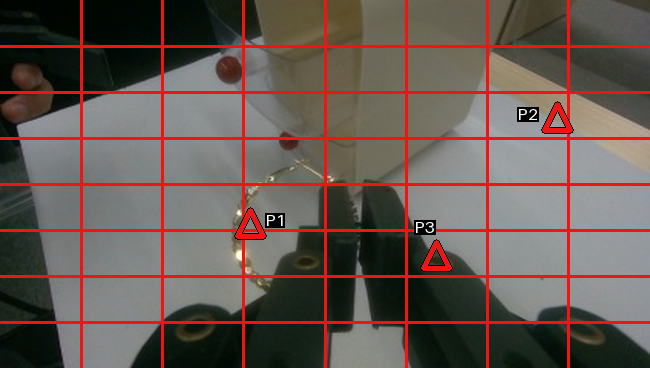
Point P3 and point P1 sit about twenty-five centimetres from each other.
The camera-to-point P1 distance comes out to thirty centimetres.
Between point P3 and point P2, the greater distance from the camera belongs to point P2.
